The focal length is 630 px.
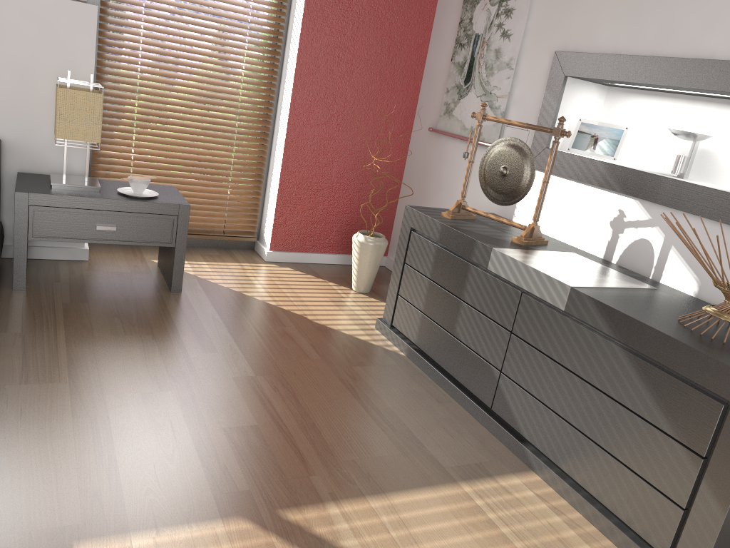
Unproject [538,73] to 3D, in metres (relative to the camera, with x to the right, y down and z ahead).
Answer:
(0.80, -0.92, 2.90)

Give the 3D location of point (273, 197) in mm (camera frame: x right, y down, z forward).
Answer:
(-532, -445, 3673)

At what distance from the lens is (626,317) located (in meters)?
1.76

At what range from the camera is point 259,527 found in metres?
1.57

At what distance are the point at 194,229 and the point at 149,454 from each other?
2083 mm

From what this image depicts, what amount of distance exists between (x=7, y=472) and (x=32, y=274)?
1503mm

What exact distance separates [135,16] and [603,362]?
2757mm

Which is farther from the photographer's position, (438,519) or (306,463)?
(306,463)

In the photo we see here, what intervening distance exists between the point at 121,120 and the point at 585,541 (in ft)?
9.48

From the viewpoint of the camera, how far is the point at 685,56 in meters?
2.24

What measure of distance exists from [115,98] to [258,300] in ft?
4.27

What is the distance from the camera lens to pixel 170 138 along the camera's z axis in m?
3.49

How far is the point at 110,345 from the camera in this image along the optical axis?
2.34m

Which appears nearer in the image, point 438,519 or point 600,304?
point 438,519

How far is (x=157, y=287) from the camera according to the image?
299 cm

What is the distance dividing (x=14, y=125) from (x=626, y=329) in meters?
2.69

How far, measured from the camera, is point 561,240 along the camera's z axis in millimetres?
2748

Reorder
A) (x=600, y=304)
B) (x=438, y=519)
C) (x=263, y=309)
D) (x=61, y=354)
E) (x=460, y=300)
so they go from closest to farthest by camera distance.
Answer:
(x=438, y=519) → (x=600, y=304) → (x=61, y=354) → (x=460, y=300) → (x=263, y=309)

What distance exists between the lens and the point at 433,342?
2.60 meters

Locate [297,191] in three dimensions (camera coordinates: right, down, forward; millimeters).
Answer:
(-391, -477, 3665)

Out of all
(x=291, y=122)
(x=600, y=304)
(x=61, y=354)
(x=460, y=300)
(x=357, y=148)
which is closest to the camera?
(x=600, y=304)

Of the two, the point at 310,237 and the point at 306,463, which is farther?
the point at 310,237

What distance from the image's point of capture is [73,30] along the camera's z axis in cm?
283
